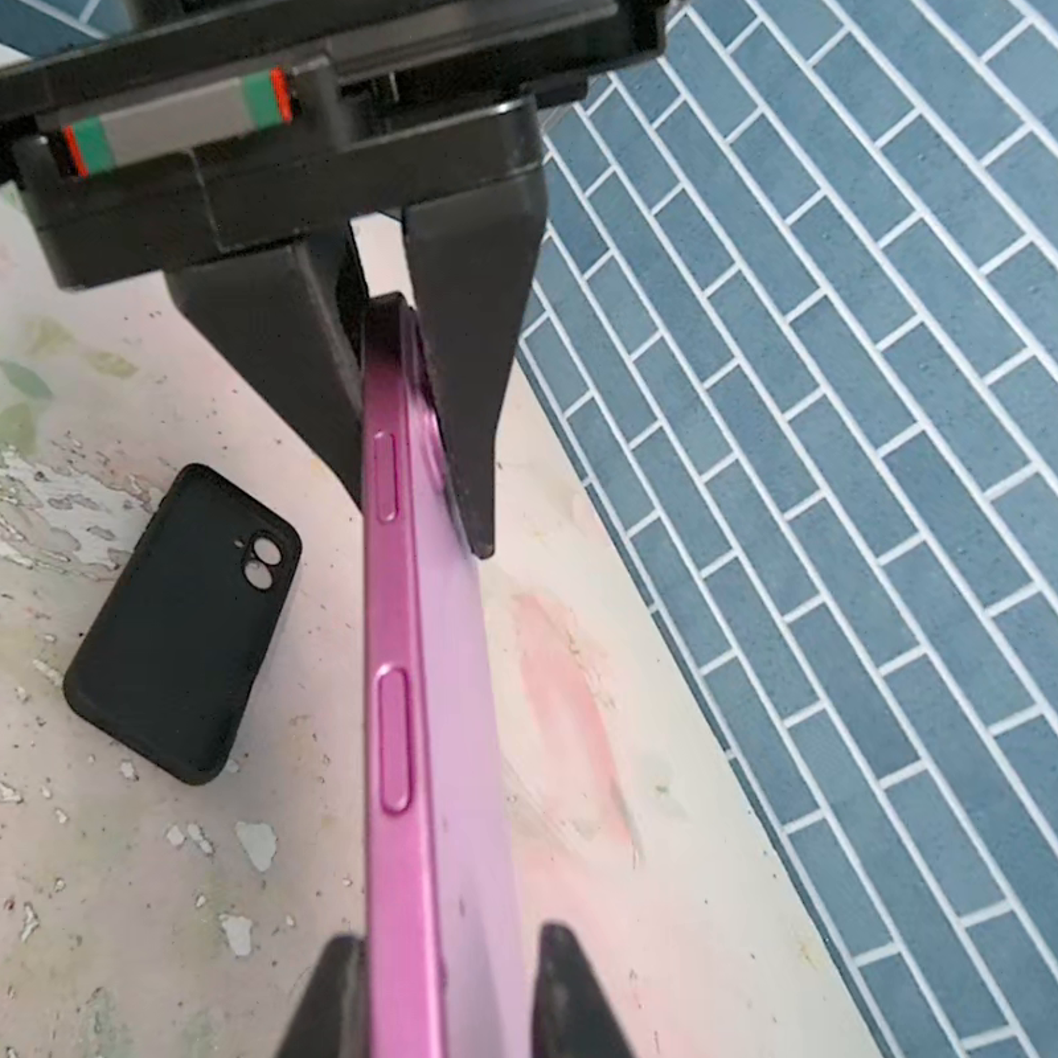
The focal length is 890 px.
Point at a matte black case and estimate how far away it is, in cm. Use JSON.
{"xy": [173, 650], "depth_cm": 39.7}
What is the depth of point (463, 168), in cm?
11.5
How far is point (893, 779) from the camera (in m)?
0.64
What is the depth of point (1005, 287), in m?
0.63
